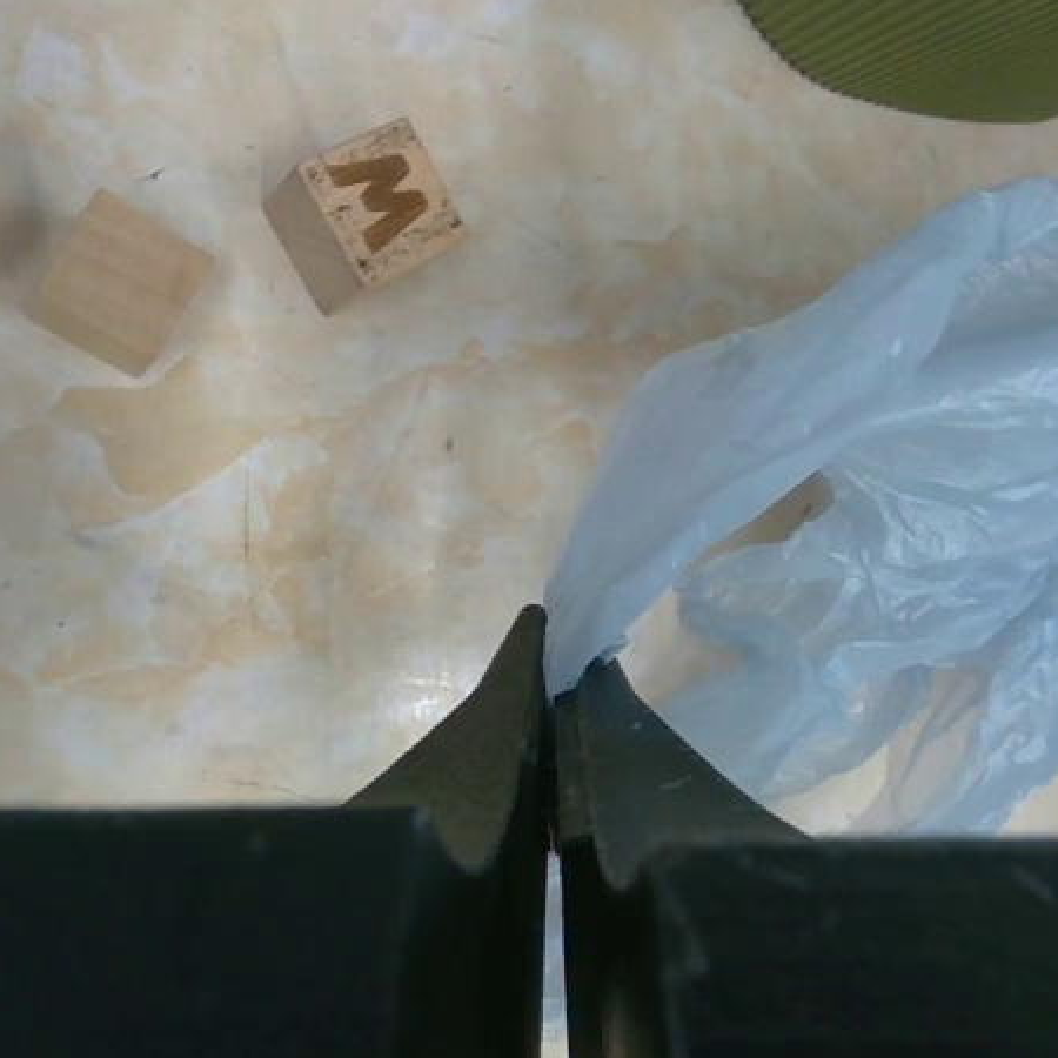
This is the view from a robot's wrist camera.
Give me the width of the small wooden block @ (363, 215), please. (Unit: cm) Roughly is fine. Leave out the unit. Answer: 4
